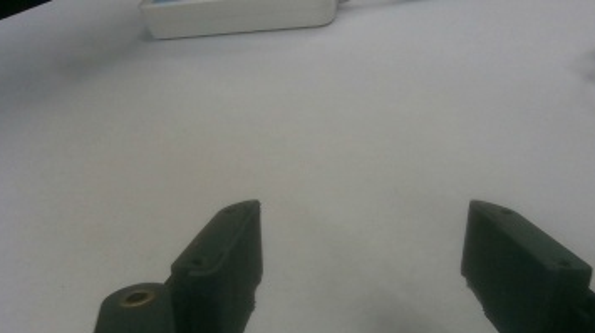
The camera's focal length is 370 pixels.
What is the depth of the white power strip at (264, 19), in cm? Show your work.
Real span ≈ 15.9 cm
Opposite edges: (144, 19), (332, 19)
Span in pixels = 332 − 144 = 188 px
Depth = focal length × real span / span in pixels = 370 × 15.9 / 188 = 31.3 cm
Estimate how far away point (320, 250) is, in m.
0.16
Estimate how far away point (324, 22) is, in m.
0.29
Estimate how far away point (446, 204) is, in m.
0.17
